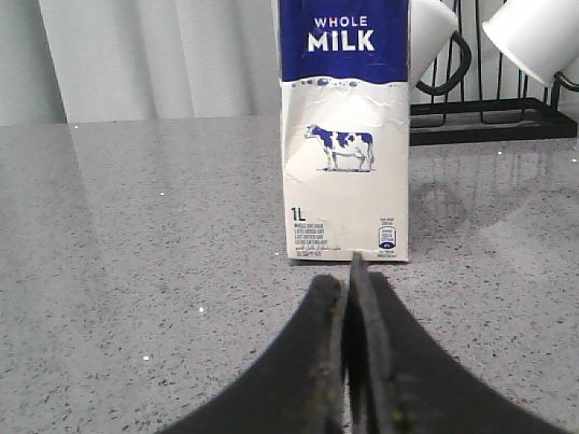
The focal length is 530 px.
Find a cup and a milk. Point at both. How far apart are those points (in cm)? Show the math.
Cup: pixel (555, 15), depth ≈ 47.3 cm
Milk: pixel (342, 7), depth ≈ 27.0 cm
Gap across the image ≈ 19.8 cm
Depth gap = 47.3 - 27.0 = 20.3 cm
Total distance = √(gap across the image² + depth gap²) = √(19.8² + 20.3²) = 28.4 cm
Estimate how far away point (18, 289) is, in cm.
32.1
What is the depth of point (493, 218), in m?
0.376
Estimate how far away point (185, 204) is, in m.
0.433
